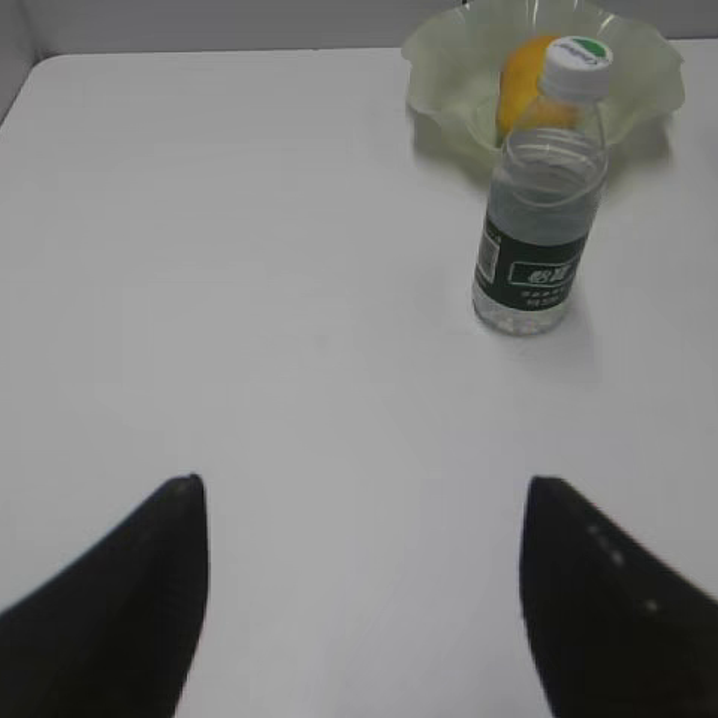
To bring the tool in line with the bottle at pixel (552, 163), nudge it right.
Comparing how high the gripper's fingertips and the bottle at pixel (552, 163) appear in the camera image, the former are lower.
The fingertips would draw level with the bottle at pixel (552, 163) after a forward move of 10.6 inches.
